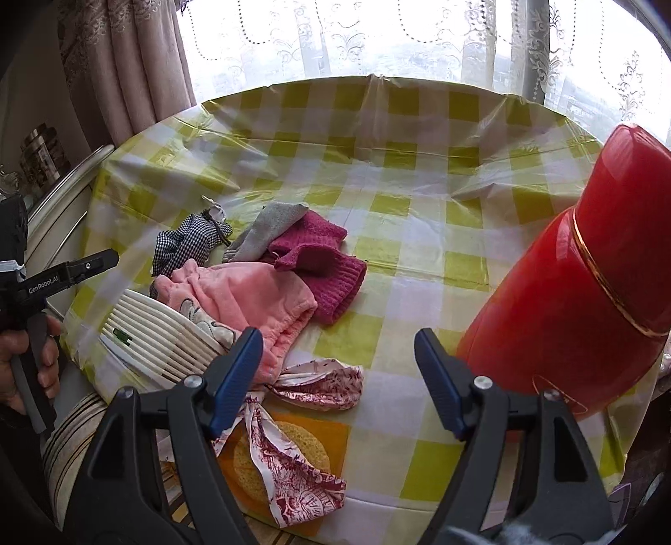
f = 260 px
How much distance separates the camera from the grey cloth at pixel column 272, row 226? Approximately 29.0 centimeters
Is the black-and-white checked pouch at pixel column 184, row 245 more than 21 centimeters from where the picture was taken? Yep
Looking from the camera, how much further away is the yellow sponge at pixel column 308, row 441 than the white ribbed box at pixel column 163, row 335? Approximately 3.5 centimeters
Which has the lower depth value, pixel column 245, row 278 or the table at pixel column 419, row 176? Pixel column 245, row 278
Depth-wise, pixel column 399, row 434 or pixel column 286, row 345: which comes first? Pixel column 399, row 434
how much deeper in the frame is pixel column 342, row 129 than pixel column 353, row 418 Approximately 25.3 centimeters
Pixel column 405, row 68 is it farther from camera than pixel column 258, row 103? Nope
